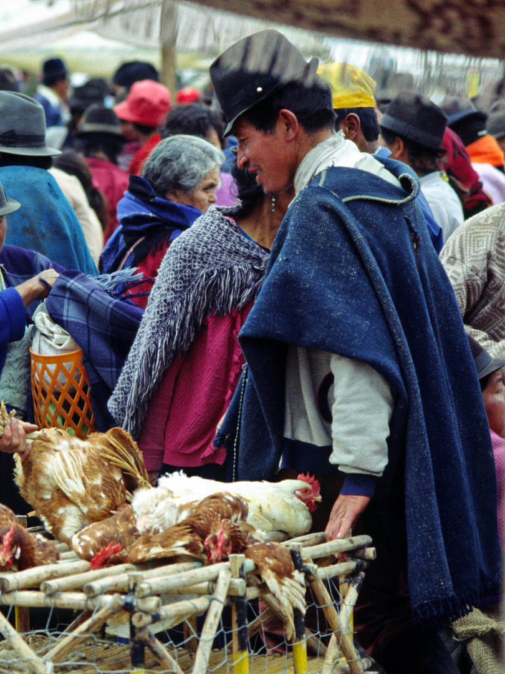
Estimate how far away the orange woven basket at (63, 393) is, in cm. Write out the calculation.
Edges: (72, 351), (82, 439)
Actual size ~ 33.2 cm
Size in pixels = sqrt((82 - 72)**2 + (439 - 351)**2) = 89 px
Focal length ~ 1940 px
Distance from the camera = focal length * actual size / size in pixels = 1940 * 33.2 / 89 = 723.7 cm
